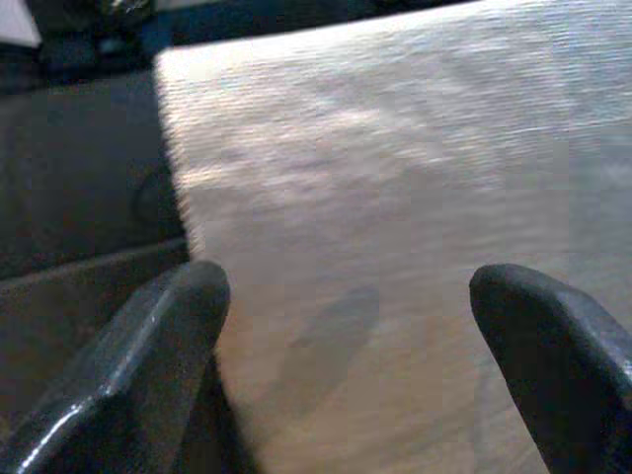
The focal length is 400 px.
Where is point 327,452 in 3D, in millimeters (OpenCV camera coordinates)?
(3, 98, 181)

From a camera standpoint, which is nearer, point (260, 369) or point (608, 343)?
point (608, 343)

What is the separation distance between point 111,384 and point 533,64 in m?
0.16

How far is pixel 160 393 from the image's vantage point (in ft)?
0.22

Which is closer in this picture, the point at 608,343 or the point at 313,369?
the point at 608,343

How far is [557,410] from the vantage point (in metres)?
0.07

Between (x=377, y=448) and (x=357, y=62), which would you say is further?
(x=377, y=448)

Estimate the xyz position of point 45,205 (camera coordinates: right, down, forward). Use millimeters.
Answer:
(-92, -11, 133)

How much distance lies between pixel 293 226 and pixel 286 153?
0.03 metres

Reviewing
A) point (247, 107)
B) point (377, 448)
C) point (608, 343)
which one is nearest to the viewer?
point (608, 343)

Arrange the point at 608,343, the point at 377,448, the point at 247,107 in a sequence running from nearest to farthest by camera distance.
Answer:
1. the point at 608,343
2. the point at 247,107
3. the point at 377,448

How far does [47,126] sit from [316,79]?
0.289 ft

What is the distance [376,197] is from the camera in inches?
5.69

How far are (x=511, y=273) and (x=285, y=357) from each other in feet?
0.32

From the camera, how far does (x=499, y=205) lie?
0.513ft

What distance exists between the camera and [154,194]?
13.5 centimetres

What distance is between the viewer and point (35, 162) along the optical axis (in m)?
0.13

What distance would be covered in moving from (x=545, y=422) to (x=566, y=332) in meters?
0.02

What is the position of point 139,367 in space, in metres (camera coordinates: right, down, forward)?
(-0.027, 0.020, 0.061)

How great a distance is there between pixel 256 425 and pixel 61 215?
0.363 ft

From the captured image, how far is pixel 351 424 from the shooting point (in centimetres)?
17.8

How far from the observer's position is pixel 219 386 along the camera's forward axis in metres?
0.16

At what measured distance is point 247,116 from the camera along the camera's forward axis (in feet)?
0.42
